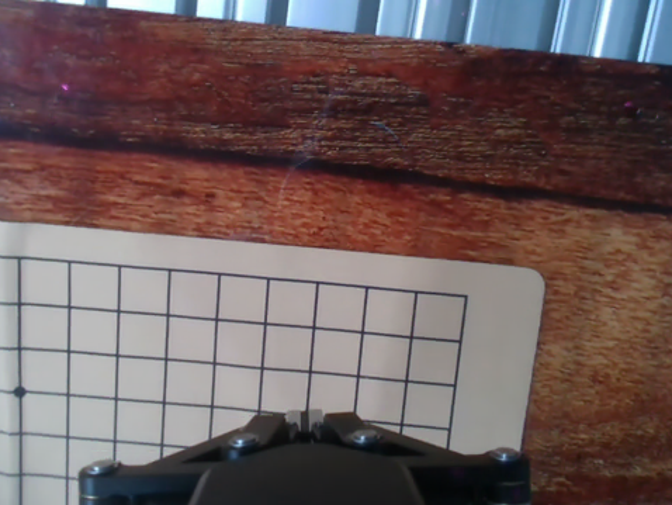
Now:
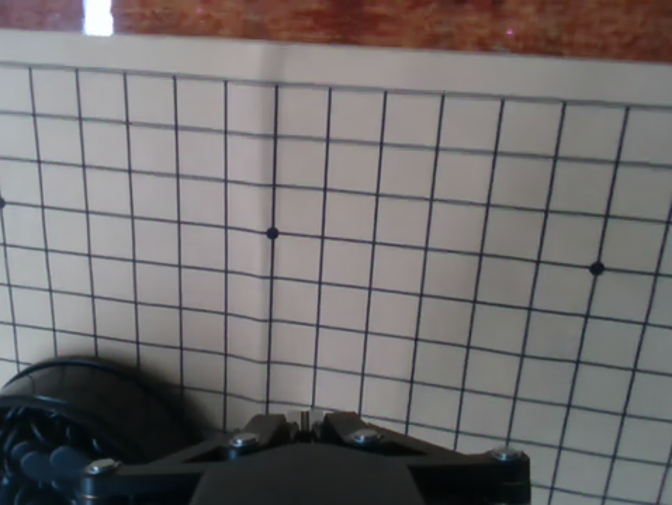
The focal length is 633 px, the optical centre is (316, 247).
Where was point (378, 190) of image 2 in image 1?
[118, 351]
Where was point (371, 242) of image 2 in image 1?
[114, 398]
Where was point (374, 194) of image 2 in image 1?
[114, 355]
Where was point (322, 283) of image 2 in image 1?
[70, 437]
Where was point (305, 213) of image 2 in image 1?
[51, 372]
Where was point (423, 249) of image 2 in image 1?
[161, 403]
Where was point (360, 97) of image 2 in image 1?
[97, 270]
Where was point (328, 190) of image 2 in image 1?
[71, 352]
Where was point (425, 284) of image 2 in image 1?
[164, 435]
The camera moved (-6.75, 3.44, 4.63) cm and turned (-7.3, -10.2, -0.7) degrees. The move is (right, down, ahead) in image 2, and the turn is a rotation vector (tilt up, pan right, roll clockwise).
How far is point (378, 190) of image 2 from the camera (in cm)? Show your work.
In image 1: (118, 351)
Lens distortion: small
With the camera's turn undone = (118, 351) rotated by (7.3, 10.2, 0.7) degrees = (237, 265)
Disparity in x = 237 - 378 = -141 px
Pixels from centre = 237 - 316 = -79 px
Depth = (focal length × move right - pixels from centre × move ahead) / disparity = (633 × (-6.75) - (-79) × 4.63) / (-141) = (-4272.75 - (-365.77)) / (-141) = -3906.98 / (-141) = 27.7 cm
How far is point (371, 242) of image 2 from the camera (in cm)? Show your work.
In image 1: (114, 398)
Lens distortion: small
With the camera's turn undone = (114, 398) rotated by (7.3, 10.2, 0.7) degrees = (234, 309)
Disparity in x = 234 - 371 = -137 px
Pixels from centre = 234 - 316 = -82 px
Depth = (focal length × move right - pixels from centre × move ahead) / disparity = (633 × (-6.75) - (-82) × 4.63) / (-137) = (-4272.75 - (-379.66)) / (-137) = -3893.09 / (-137) = 28.4 cm
